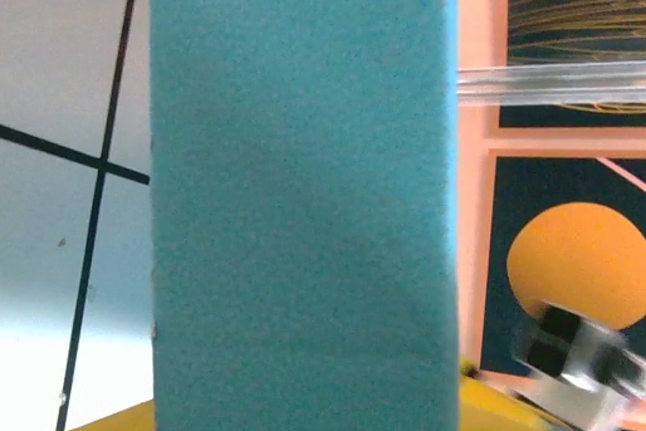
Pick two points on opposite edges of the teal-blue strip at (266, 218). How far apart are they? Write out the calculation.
Real span ≈ 3.1 cm
Edge pixels: (155, 218), (454, 218)
Apparent span = 454 - 155 = 299 px
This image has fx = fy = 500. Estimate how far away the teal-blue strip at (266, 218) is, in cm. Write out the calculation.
Depth = focal length · real span / apparent span = 500 · 3.1 / 299 = 5.2 cm
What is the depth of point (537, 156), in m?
0.708
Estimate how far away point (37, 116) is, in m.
0.146
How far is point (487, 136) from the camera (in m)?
0.735
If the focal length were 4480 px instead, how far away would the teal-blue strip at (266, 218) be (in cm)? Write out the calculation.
Depth = focal length · real span / apparent span = 4480 · 3.1 / 299 = 46.4 cm
